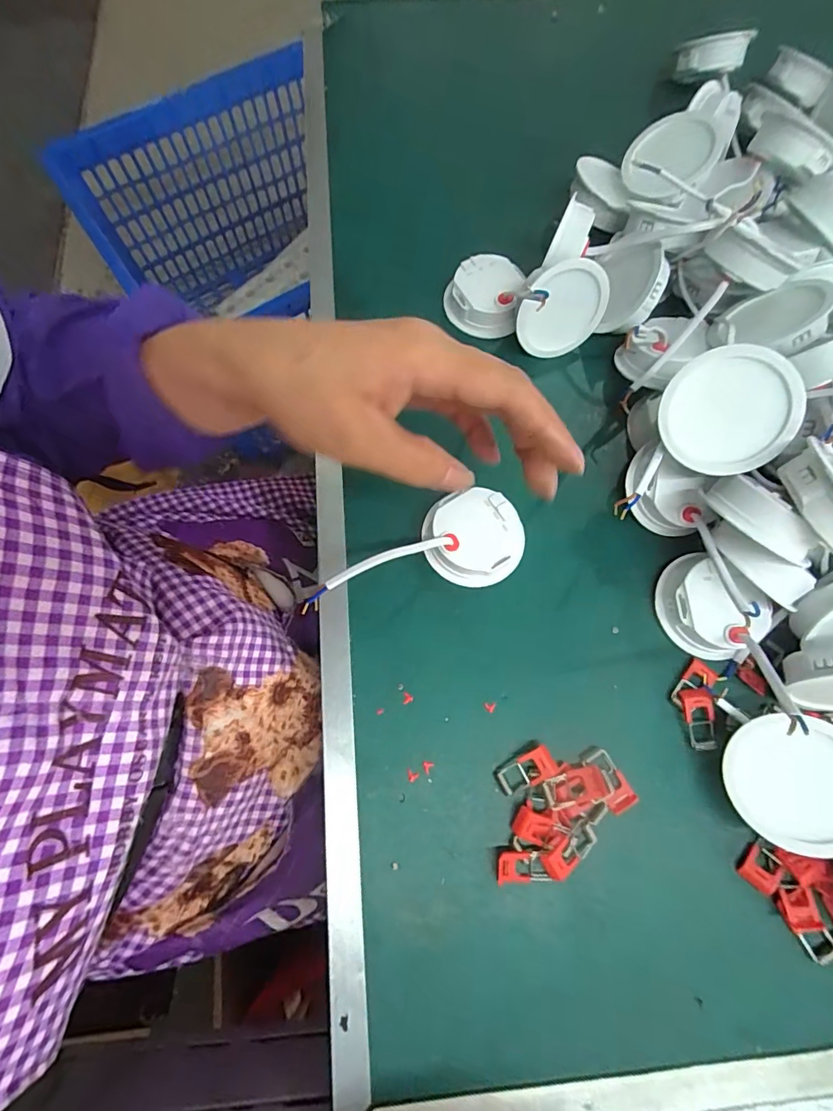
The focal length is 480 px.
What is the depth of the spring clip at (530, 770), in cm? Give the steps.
Edge pixels: (499, 787), (552, 755)
True size ≈ 3.8 cm
Size in the image = sqrt((552 - 499)^2 + (787 - 755)^2) = 62 px
Distance = focal length * true size / size in the image = 480 * 3.8 / 62 = 29.4 cm
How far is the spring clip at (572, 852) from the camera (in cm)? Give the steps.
Edge pixels: (594, 827), (542, 879)
True size ≈ 4.3 cm
Size in the image = sqrt((594 - 542)^2 + (879 - 827)^2) = 74 px
Distance = focal length * true size / size in the image = 480 * 4.3 / 74 = 27.9 cm
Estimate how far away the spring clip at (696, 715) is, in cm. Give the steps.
Edge pixels: (694, 688), (702, 751)
True size ≈ 4.1 cm
Size in the image = sqrt((702 - 694)^2 + (751 - 688)^2) = 64 px
Distance = focal length * true size / size in the image = 480 * 4.1 / 64 = 30.7 cm
